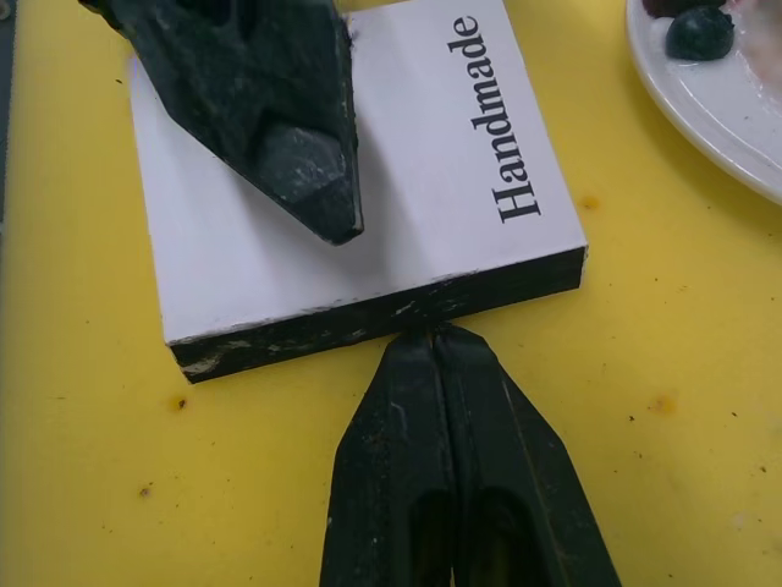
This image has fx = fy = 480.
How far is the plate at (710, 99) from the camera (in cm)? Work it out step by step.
Physical size ≈ 2.1 cm
Edges: (668, 117), (756, 80)
Size in the image = √((756 - 668)² + (117 - 80)²) = 95 px
Distance = focal length × physical size / size in the image = 480 × 2.1 / 95 = 10.6 cm
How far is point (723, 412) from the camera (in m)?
0.091
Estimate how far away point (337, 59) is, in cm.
6.5
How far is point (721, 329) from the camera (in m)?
0.098
